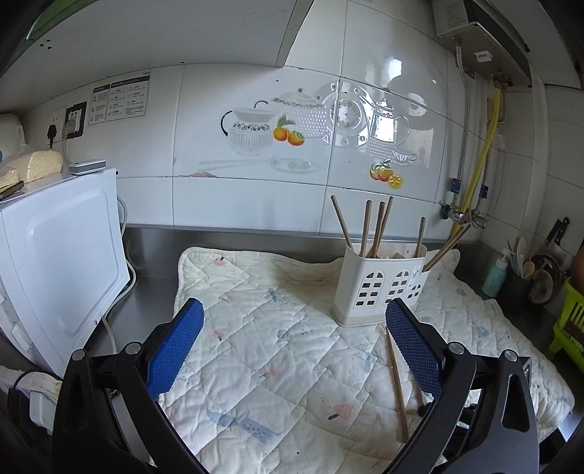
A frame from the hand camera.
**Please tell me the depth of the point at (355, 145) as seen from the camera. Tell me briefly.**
Along the camera's viewing axis, the point at (355, 145) is 45.3cm out.

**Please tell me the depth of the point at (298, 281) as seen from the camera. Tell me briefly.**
Along the camera's viewing axis, the point at (298, 281) is 50.2cm out.

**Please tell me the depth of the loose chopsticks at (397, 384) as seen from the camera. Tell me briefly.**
Along the camera's viewing axis, the loose chopsticks at (397, 384) is 25.6cm out.

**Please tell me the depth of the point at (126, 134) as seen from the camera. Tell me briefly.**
Along the camera's viewing axis, the point at (126, 134) is 35.5cm out.

